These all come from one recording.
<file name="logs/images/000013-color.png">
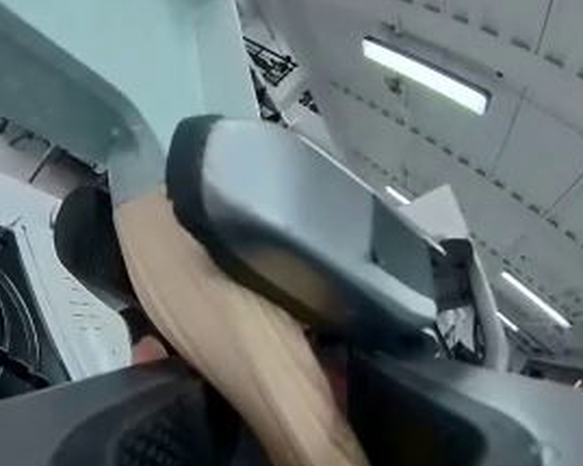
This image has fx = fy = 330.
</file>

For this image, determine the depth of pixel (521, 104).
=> 7.1 feet.
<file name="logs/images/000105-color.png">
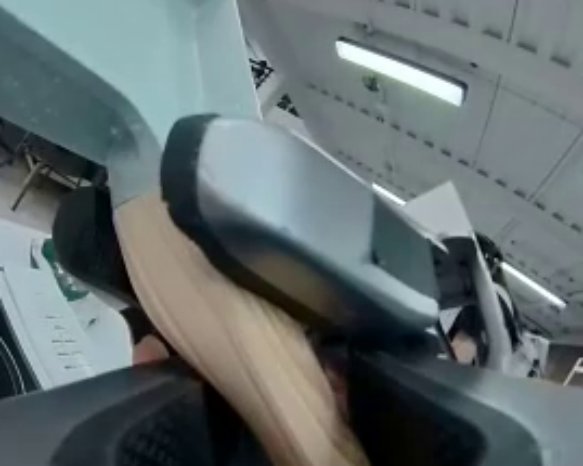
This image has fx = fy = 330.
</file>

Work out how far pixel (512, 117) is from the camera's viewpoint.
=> 7.7 feet.
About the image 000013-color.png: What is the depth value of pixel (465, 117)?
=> 9.3 feet.
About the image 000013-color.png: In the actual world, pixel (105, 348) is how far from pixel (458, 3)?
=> 8.8 feet.
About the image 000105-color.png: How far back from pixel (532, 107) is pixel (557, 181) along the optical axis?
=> 1.6 feet.
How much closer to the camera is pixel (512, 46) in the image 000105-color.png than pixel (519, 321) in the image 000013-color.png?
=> 10.8 feet.
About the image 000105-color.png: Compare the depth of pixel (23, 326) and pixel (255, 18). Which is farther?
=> Pixel (255, 18).
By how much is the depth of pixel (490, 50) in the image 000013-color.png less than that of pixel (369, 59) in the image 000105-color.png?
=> 1.8 feet.
